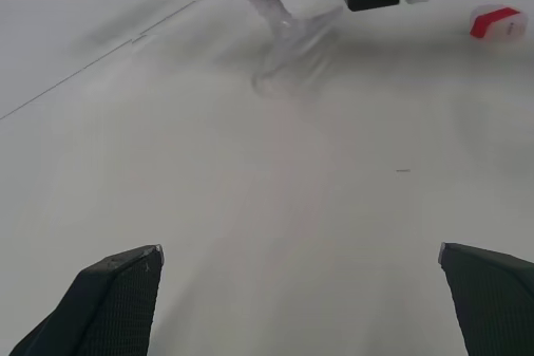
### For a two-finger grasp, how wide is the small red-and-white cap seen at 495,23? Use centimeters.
4.1 centimeters.

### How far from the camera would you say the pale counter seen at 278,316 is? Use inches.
6.1 inches.

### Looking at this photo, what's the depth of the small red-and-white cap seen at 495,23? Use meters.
0.297 meters.

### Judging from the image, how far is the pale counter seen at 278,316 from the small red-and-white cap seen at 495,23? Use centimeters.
27.8 centimeters.

